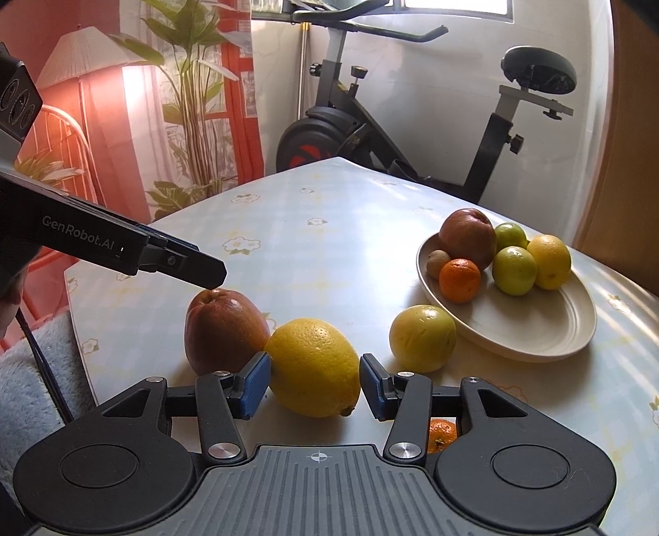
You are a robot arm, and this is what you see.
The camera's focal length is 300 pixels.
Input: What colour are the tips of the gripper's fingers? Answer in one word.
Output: Blue
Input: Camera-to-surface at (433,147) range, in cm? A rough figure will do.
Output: 102
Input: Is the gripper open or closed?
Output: The gripper is open, with its two fingers apart.
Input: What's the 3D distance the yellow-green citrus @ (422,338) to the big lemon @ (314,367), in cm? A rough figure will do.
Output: 8
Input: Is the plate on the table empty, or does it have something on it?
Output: It has fruit on it
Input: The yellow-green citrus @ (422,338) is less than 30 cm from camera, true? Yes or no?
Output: yes
